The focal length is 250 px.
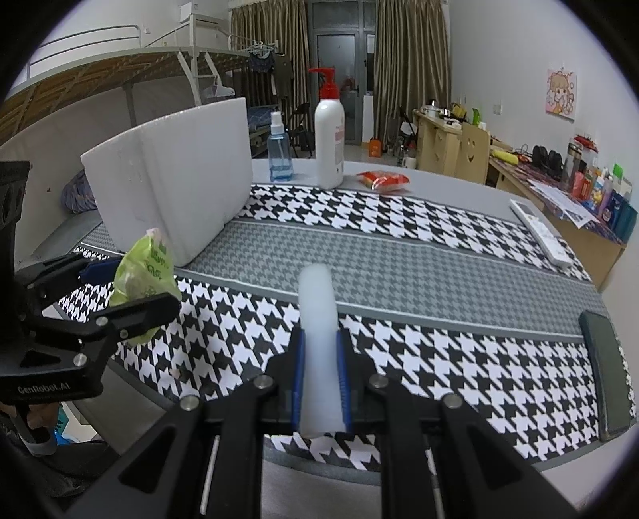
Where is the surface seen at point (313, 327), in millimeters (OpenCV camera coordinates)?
(-3, 29, 126)

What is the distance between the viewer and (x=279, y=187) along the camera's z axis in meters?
0.39

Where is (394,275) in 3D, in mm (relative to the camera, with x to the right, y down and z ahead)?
(72, 3, 229)

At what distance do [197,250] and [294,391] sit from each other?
231 mm

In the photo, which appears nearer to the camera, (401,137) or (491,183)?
(491,183)

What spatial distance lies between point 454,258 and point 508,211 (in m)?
0.25

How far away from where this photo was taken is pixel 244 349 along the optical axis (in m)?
0.17

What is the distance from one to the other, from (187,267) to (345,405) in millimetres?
238

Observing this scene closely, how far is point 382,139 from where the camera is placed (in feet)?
10.47

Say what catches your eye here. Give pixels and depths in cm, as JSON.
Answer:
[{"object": "white foam tube", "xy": [318, 319], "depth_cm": 12.9}, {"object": "pump bottle", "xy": [330, 144], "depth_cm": 32.8}]

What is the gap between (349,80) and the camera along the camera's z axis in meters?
2.88

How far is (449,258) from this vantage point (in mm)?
247

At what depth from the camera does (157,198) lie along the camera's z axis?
0.597ft

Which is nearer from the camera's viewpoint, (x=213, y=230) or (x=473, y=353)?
(x=473, y=353)

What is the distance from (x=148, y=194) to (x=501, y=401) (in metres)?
0.34

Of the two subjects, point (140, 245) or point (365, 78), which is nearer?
point (140, 245)

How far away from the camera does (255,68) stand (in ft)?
6.75

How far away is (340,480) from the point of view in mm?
102
